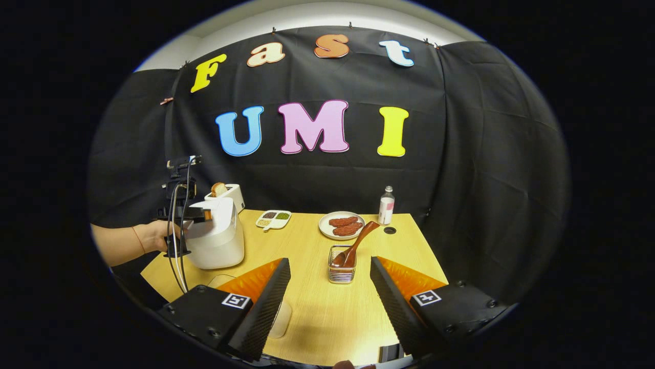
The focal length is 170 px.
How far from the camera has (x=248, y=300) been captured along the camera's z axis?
0.061m

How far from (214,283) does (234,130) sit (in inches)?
34.11

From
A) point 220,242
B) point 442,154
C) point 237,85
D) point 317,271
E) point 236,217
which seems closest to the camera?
point 220,242

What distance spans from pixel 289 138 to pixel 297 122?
0.332 ft

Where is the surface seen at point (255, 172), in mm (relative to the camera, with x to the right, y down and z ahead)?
(-427, -105, 885)

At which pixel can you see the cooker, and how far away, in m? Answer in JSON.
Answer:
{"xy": [218, 238], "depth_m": 0.386}

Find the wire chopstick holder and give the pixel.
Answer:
[342, 271]

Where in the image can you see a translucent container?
(280, 319)

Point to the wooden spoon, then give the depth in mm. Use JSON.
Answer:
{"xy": [358, 243], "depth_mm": 427}

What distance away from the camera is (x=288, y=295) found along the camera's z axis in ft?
1.198

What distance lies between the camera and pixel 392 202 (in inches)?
25.57

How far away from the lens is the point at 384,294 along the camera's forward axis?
0.091 m

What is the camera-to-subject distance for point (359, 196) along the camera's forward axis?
92.5cm

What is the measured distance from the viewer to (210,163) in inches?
32.28

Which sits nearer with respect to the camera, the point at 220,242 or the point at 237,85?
the point at 220,242

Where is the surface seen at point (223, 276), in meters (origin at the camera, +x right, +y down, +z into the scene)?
(-0.363, 0.344, 0.401)

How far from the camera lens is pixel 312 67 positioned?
0.656 metres

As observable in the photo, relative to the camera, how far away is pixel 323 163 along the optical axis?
2.829ft

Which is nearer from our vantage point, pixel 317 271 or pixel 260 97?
pixel 317 271

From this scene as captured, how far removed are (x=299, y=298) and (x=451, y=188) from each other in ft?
3.188

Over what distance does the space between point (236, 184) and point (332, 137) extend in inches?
25.80

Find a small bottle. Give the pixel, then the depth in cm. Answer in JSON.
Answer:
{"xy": [386, 205], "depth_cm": 65.3}
